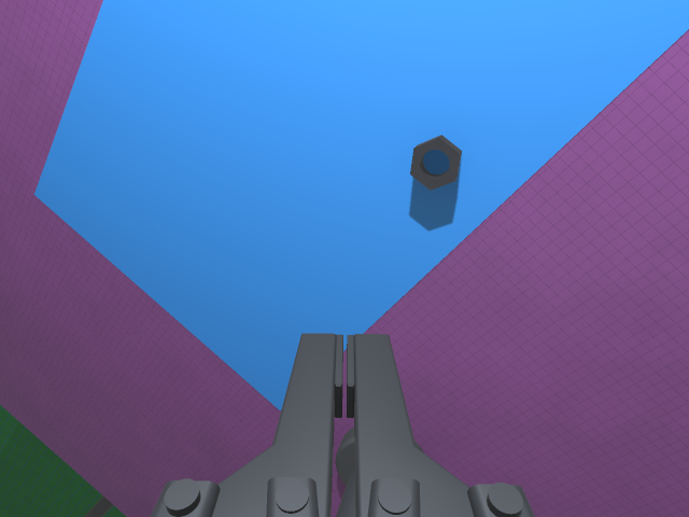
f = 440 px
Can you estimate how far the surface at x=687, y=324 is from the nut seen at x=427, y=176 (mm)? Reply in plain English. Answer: The nut seen at x=427, y=176 and the surface at x=687, y=324 sit about 211 mm from each other.
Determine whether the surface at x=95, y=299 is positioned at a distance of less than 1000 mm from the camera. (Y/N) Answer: Y
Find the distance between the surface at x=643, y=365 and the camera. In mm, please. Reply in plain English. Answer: Looking through the camera, the surface at x=643, y=365 is about 328 mm away.
